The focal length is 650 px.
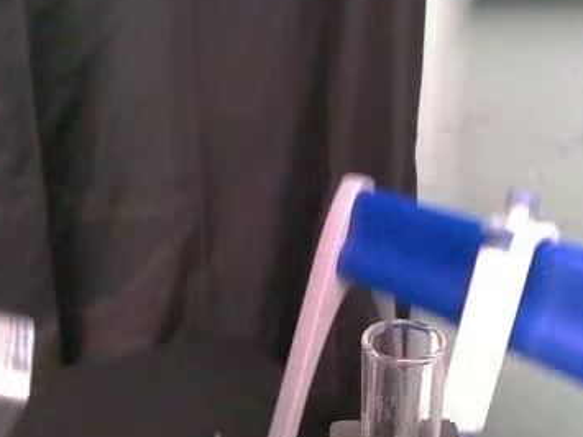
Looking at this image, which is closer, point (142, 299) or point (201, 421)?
point (201, 421)

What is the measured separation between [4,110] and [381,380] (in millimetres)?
619

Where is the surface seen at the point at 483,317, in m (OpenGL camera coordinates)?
(0.106, -0.055, -0.347)

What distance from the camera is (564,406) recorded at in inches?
32.04

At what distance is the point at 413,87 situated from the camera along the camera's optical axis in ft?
2.838

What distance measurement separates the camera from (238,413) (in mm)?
678

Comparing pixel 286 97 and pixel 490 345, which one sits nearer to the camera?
pixel 490 345

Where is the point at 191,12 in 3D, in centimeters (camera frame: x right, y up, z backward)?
(-11.1, 23.0, -74.2)

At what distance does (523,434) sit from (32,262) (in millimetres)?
675

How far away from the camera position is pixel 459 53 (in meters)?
0.860

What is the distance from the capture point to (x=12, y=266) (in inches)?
27.65

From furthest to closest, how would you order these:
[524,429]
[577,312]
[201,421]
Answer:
1. [524,429]
2. [201,421]
3. [577,312]

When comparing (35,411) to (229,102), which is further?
(229,102)

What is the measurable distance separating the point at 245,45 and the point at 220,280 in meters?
0.298

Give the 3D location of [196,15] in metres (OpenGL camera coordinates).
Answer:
(-0.106, 0.228, -0.746)

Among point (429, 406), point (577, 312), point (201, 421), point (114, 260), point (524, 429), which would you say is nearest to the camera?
point (429, 406)

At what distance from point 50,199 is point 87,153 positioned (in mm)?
64

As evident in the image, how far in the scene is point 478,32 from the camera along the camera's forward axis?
83.0cm

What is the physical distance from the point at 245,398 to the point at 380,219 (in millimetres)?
329

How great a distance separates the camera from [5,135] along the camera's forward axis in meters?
0.665

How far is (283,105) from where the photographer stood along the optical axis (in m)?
0.826

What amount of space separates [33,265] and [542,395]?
0.654 m

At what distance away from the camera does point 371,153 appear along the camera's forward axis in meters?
0.871
